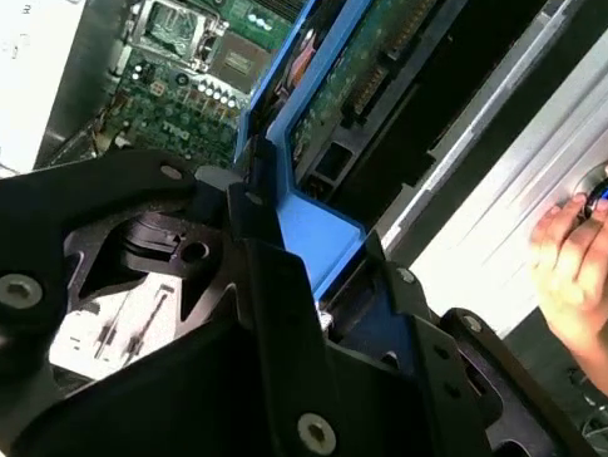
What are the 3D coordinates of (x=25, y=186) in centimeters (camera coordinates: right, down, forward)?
(-4.8, -0.7, 8.2)

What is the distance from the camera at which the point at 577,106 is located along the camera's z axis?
0.480 metres

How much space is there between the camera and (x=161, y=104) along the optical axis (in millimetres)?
444

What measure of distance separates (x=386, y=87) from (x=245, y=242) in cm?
5.5

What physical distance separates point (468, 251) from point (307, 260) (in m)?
0.455

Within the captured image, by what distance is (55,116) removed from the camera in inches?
12.48

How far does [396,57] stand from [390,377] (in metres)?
0.073

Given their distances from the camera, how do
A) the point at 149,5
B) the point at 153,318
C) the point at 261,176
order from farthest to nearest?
the point at 153,318
the point at 149,5
the point at 261,176

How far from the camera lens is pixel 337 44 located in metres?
0.147

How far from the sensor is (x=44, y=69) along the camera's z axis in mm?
287

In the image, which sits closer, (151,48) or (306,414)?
(306,414)

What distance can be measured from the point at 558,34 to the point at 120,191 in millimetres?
274

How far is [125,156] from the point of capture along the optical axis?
0.338 ft

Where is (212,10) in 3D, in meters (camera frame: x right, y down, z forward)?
(-0.076, -0.180, 0.403)

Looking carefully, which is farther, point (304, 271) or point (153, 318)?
point (153, 318)

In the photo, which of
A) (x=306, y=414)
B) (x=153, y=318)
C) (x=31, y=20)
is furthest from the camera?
(x=153, y=318)

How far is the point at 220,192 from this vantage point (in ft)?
0.387

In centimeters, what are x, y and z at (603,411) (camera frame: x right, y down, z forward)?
(108.0, 66.0, 185.7)

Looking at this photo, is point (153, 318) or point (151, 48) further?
point (153, 318)

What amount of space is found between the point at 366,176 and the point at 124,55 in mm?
363

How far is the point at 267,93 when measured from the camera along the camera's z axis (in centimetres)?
22.4

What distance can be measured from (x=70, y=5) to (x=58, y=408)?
27.7cm

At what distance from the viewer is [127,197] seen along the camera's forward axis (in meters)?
0.092
